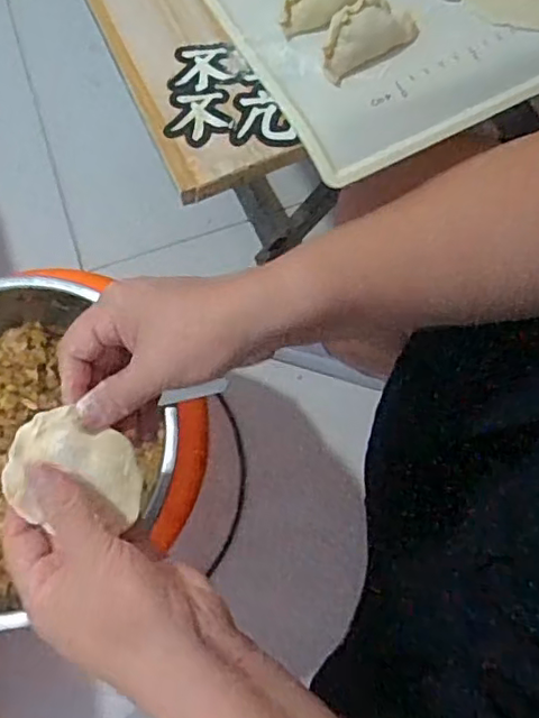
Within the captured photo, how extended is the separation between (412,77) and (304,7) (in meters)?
0.074

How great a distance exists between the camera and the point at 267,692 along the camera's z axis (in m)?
0.306

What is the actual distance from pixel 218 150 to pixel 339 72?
82 millimetres

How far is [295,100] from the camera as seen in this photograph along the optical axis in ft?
1.182

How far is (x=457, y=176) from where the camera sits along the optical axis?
1.185 ft

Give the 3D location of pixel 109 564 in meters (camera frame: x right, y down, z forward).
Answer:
(-0.072, 0.088, 0.308)

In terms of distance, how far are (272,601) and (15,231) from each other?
0.668 m

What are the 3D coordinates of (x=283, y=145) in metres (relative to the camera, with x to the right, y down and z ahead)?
(0.007, -0.117, 0.356)

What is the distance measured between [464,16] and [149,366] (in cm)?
26.8

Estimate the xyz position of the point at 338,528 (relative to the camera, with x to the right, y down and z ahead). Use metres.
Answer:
(0.074, 0.188, 0.834)

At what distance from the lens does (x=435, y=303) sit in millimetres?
365

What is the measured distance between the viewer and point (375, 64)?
36.7 centimetres

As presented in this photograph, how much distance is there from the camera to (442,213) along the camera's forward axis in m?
0.356

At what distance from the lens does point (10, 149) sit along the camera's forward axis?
3.443 feet

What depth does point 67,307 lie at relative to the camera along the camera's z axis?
515 millimetres

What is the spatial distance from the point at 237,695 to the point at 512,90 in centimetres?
32.8

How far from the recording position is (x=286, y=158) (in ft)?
1.181
